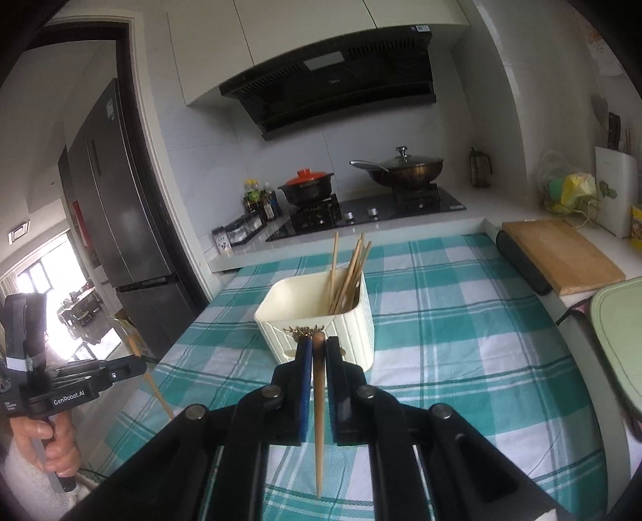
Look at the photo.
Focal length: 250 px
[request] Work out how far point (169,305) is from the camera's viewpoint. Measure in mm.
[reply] 1102
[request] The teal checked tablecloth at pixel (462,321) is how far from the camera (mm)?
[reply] 383
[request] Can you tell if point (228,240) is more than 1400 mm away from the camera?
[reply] no
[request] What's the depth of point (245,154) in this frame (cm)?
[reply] 126.2
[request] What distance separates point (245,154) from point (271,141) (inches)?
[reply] 7.2
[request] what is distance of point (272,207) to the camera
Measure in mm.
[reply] 1275
